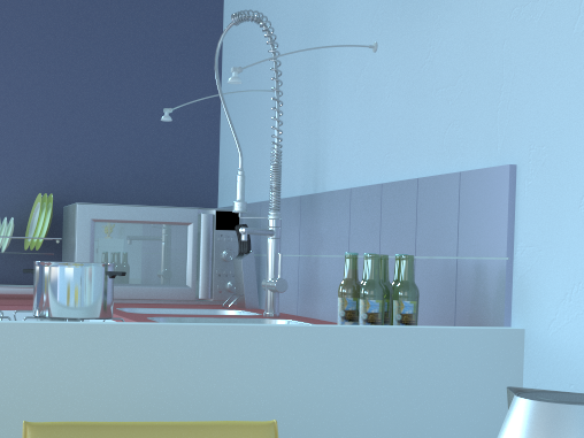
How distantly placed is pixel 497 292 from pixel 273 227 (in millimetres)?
1046

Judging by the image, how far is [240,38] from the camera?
3.89 m

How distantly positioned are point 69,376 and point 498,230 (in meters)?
0.91

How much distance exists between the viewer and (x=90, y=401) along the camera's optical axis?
5.66 feet

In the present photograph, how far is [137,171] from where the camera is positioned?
157 inches

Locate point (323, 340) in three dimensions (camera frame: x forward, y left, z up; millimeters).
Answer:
(1876, -57, -224)

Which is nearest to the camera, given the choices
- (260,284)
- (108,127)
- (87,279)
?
(87,279)

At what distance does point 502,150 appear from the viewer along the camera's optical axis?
83.8 inches

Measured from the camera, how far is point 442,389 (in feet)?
6.42

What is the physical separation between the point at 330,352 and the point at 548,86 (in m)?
0.65

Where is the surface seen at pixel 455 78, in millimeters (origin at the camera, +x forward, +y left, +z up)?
(2326, -358, 308)

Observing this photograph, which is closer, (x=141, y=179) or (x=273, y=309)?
(x=273, y=309)

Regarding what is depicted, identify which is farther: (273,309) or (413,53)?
(273,309)

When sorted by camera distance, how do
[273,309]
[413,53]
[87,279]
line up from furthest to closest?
1. [273,309]
2. [413,53]
3. [87,279]

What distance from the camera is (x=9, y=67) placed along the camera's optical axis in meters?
3.83

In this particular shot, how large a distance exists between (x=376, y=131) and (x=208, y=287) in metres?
1.19

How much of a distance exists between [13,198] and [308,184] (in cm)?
130

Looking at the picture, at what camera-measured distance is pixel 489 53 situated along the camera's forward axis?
220cm

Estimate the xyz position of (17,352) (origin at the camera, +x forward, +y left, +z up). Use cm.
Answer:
(169, 46, -23)

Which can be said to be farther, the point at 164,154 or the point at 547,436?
the point at 164,154

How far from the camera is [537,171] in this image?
79.1 inches

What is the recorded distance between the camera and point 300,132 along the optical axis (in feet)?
10.6

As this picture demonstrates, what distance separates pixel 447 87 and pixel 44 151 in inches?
78.3
